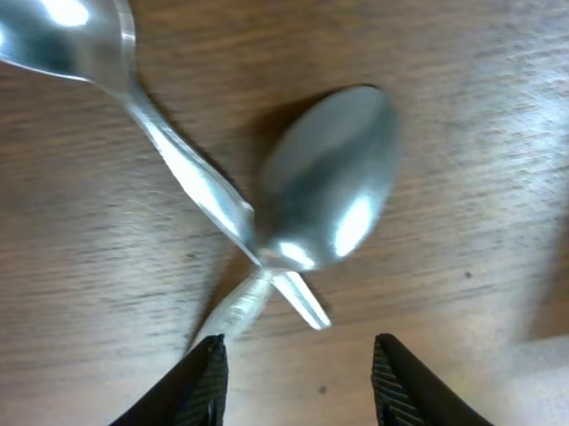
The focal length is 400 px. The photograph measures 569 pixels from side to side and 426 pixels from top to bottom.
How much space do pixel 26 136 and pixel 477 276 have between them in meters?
0.132

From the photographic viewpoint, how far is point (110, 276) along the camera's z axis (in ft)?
0.385

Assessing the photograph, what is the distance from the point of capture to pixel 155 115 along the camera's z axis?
0.084 m

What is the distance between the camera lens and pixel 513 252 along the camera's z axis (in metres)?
0.123

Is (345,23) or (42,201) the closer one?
(345,23)

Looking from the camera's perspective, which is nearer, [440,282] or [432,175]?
[432,175]

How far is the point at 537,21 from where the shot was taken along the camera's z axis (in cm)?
7.6

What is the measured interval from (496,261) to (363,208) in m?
0.063

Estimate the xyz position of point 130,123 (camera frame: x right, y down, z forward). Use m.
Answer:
(-0.032, -0.019, 0.086)

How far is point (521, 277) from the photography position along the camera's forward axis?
131 mm

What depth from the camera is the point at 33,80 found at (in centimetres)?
7.9

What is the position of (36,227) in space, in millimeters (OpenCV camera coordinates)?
(-63, 4, 103)

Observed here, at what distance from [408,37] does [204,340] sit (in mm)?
77

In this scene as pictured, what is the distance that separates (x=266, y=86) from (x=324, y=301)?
0.253ft

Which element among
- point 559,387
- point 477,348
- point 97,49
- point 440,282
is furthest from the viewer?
point 559,387

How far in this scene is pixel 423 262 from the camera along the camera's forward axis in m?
0.123

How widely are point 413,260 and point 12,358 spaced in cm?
14.1

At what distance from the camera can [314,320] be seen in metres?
0.137

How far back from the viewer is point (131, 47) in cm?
7.5

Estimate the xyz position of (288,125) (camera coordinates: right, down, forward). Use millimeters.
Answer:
(1, -19, 88)

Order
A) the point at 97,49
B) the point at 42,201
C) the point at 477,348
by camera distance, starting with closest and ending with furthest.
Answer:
1. the point at 97,49
2. the point at 42,201
3. the point at 477,348

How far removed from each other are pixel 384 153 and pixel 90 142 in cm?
6.5

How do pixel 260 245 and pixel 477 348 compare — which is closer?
pixel 260 245
